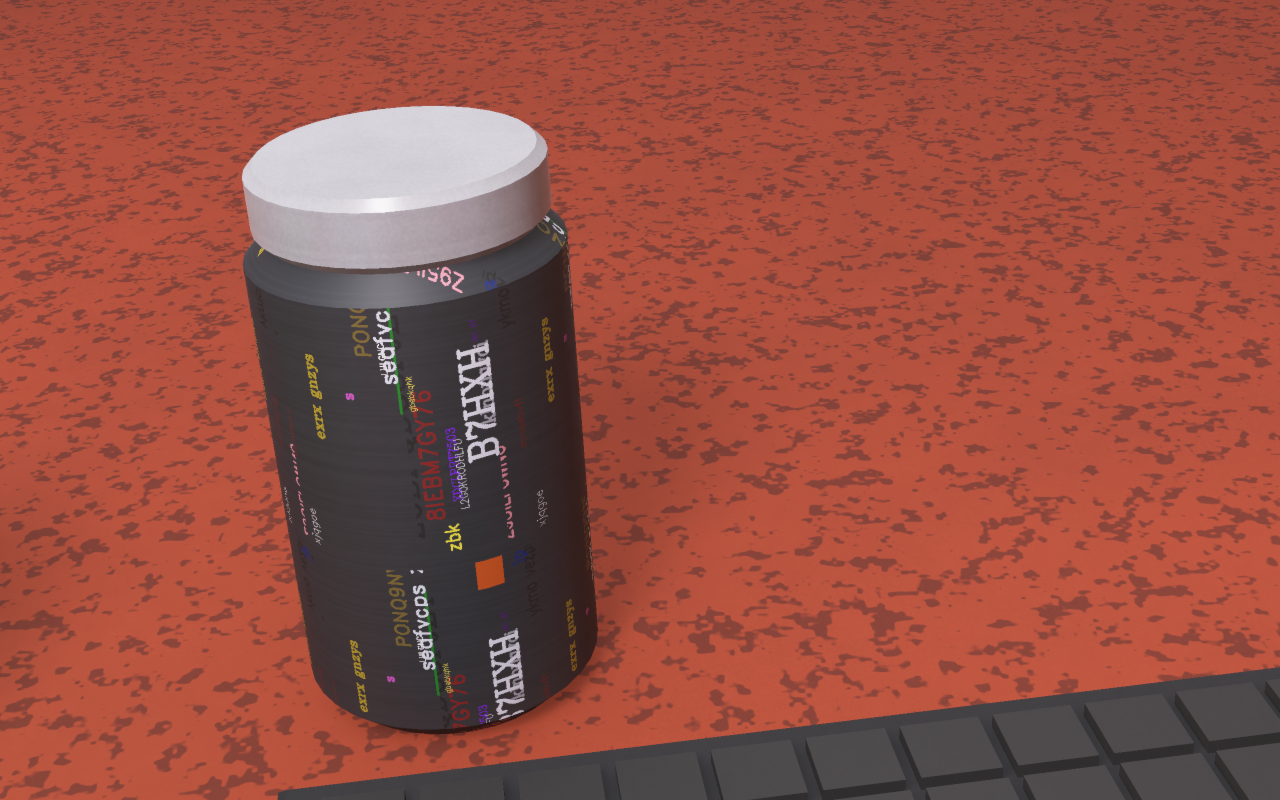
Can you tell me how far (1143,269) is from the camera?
0.576m

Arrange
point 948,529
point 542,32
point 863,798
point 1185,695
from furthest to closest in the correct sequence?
point 542,32, point 948,529, point 1185,695, point 863,798

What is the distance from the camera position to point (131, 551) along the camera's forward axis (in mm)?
447

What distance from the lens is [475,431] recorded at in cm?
33.4

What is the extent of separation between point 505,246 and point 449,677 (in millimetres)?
93

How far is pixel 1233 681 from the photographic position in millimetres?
351

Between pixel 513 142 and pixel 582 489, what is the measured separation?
7.7 centimetres

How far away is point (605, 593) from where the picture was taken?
0.417 m

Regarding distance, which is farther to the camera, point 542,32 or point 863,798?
point 542,32

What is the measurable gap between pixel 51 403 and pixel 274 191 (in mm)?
239

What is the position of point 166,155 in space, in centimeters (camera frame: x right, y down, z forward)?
(-20.6, -10.7, 74.3)

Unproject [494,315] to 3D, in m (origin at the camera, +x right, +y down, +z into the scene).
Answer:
(-0.028, -0.016, 0.327)

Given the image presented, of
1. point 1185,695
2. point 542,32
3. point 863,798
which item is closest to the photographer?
point 863,798

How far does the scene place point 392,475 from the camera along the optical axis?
1.100ft

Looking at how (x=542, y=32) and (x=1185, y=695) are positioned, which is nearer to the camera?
(x=1185, y=695)

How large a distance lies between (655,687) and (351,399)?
103mm

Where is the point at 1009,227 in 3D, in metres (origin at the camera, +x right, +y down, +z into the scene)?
(0.134, -0.062, 0.617)

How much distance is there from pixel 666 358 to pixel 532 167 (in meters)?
0.209

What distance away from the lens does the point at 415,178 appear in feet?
1.059

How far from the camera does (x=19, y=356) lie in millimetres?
561

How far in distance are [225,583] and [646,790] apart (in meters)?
0.152

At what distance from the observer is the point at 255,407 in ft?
1.701

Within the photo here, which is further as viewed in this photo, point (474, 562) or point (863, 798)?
point (474, 562)
